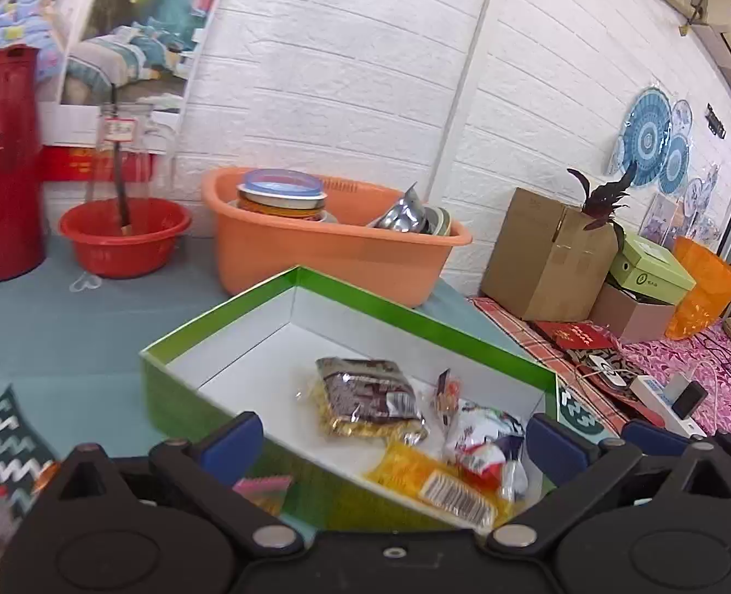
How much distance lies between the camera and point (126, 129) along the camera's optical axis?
0.392 metres

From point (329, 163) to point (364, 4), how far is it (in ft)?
0.891

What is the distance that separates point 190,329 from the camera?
10.88 inches

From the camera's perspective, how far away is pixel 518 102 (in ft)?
2.288

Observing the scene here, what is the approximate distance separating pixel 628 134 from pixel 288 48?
2.867 feet

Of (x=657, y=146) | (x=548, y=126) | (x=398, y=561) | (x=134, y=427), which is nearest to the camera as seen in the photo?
(x=398, y=561)

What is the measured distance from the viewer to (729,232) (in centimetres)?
142.0

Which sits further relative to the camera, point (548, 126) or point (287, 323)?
point (548, 126)

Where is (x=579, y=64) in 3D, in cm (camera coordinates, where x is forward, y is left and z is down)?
(69.4, -45.1, -51.8)

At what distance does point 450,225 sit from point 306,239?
214mm

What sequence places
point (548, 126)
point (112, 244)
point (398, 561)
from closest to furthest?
point (398, 561) → point (112, 244) → point (548, 126)

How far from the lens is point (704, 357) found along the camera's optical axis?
935 mm

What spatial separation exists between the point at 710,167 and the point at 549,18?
1084 mm

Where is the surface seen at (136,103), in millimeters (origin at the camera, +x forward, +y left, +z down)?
(433, 306, -258)

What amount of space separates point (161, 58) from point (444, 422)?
1.820ft

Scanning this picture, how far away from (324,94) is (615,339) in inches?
31.09

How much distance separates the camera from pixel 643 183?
96.9cm

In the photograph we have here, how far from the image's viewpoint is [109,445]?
0.769 ft

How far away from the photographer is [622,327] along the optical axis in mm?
814

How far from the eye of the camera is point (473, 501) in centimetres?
21.9

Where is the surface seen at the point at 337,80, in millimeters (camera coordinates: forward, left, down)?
(564, 48, -333)

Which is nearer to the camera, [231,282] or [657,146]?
[231,282]

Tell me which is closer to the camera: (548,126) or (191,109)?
(191,109)
